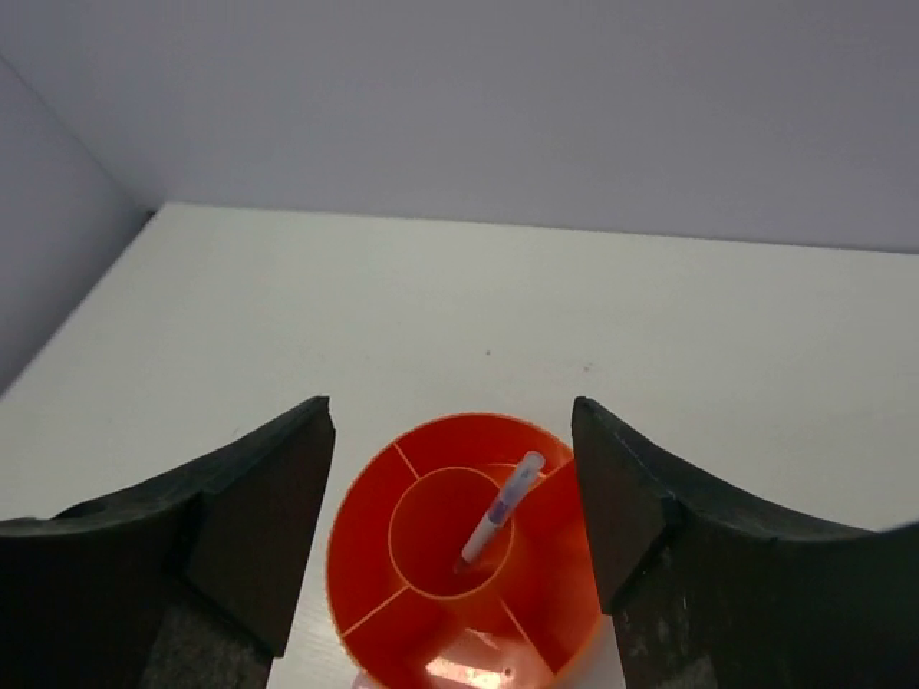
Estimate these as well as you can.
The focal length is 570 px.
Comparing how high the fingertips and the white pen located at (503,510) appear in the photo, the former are higher.
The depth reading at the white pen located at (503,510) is 25.2 centimeters.
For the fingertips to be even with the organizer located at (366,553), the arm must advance 2.9 centimeters.
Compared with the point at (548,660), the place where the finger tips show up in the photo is higher.
